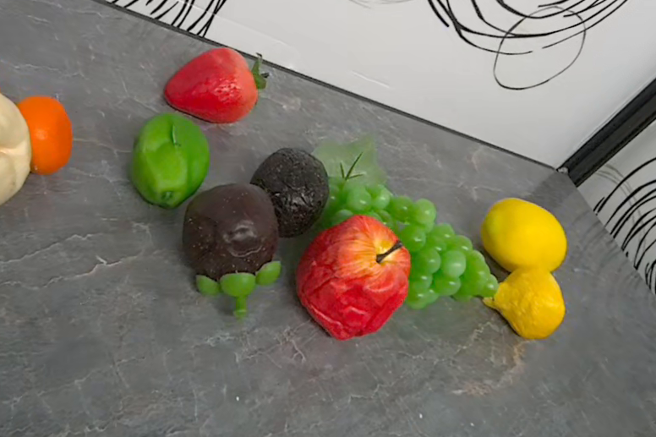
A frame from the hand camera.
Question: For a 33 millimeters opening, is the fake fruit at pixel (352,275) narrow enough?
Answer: no

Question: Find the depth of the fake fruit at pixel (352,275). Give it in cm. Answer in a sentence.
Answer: The fake fruit at pixel (352,275) lies at roughly 34.8 centimeters from the camera.

